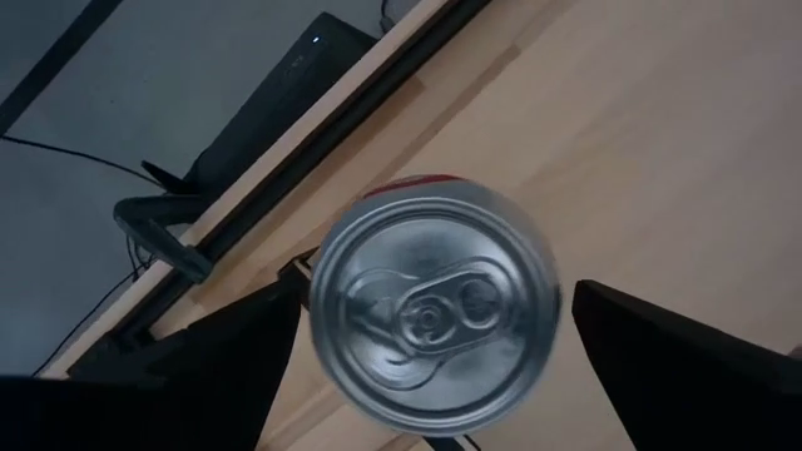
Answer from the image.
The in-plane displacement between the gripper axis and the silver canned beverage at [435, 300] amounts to 3 millimeters to the left and 12 millimeters up.
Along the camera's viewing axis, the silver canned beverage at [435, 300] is 86 millimeters out.
